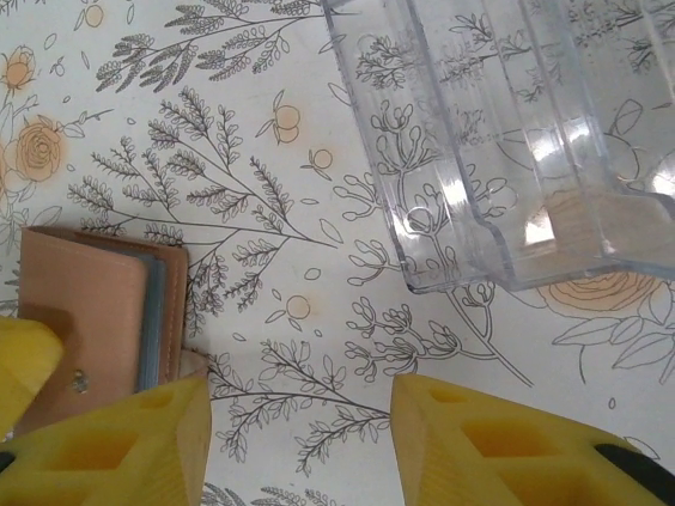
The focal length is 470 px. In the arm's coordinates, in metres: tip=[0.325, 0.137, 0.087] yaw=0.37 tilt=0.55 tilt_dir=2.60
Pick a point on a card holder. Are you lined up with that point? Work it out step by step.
Card holder: pixel (89, 285)
Where the gripper would land: (373, 320)
Offset right in the image ≈ -0.100 m
Offset up in the image ≈ 0.013 m
Image right, in the arm's axes = (cos(yaw), sin(yaw)) = (cos(0.37), sin(0.37)) = (0.932, 0.362)
Image up, in the arm's axes = (-sin(yaw), cos(yaw)) = (-0.362, 0.932)
Move = offset right × image right + offset up × image up = -0.100 × (0.932, 0.362) + 0.013 × (-0.362, 0.932) = (-0.098, -0.024) m
Target = tip + move = (0.325, 0.137) + (-0.098, -0.024) = (0.227, 0.113) m
Distance to move = √((-0.098)² + (-0.024)²) = 0.101 m
Lined up (within 0.02 m)? 0.101 ≥ 0.02, so no
